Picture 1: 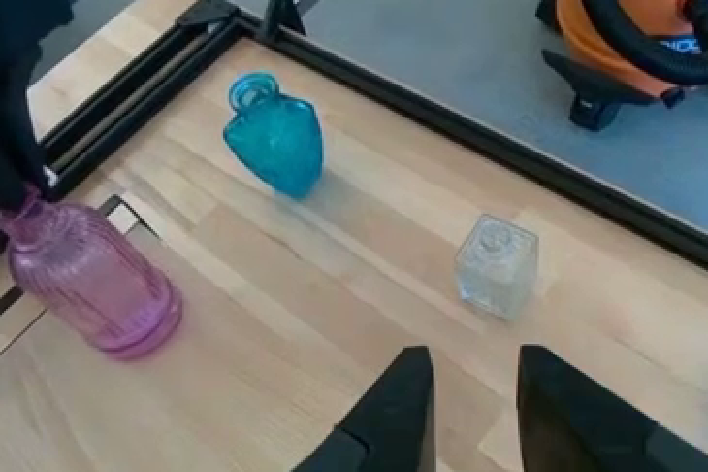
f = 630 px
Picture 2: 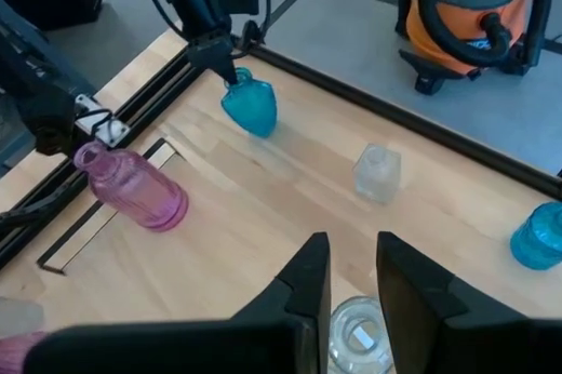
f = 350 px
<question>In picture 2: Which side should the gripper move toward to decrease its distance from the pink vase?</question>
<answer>left</answer>
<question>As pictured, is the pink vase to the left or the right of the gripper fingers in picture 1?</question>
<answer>left</answer>
